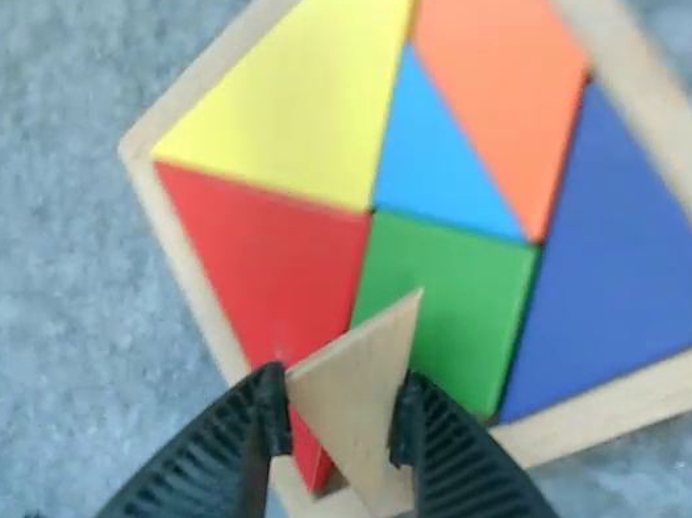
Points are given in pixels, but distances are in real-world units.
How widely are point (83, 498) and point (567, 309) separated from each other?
0.568 feet

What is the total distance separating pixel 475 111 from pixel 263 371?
0.065m

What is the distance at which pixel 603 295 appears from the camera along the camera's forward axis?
103 mm

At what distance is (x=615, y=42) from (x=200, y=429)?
9.6cm

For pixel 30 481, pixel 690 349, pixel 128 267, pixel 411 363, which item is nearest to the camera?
pixel 690 349

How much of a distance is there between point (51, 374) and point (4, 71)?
0.105 metres

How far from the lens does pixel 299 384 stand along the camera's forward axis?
11.5cm

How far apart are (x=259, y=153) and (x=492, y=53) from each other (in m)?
0.058

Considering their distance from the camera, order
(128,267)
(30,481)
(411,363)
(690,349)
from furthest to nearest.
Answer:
1. (30,481)
2. (128,267)
3. (411,363)
4. (690,349)

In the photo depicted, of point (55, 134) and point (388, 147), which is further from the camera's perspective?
point (55, 134)

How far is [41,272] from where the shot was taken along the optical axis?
20.5 centimetres

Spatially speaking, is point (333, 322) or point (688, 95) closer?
point (688, 95)

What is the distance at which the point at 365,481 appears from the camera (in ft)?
0.399

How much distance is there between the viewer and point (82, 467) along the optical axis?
19.9cm

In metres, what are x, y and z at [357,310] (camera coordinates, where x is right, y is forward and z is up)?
(0.002, 0.129, -0.011)

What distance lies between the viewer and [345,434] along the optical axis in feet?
0.387

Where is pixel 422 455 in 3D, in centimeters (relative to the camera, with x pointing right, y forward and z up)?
(1.3, 9.7, -3.3)

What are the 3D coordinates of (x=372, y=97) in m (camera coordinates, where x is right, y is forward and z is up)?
(0.006, 0.125, 0.034)

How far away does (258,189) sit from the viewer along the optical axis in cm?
14.2

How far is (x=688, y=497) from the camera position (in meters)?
0.106

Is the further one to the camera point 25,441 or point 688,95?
point 25,441

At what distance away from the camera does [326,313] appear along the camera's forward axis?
13.4cm

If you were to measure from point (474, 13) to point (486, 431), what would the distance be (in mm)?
77
